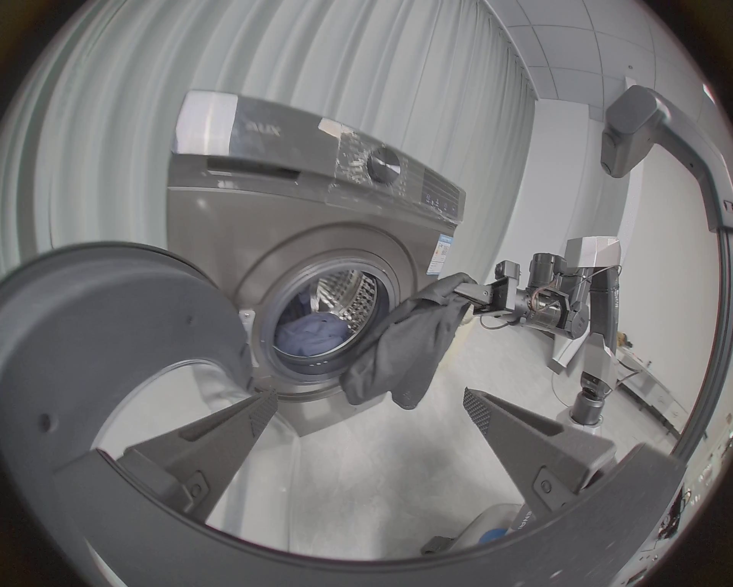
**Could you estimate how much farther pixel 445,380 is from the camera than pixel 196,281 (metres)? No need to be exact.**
0.88

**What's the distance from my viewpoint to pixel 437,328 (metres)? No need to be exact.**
0.29

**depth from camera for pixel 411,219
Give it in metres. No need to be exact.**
0.39

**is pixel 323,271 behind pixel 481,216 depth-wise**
No.

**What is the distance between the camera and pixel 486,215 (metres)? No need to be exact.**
1.68

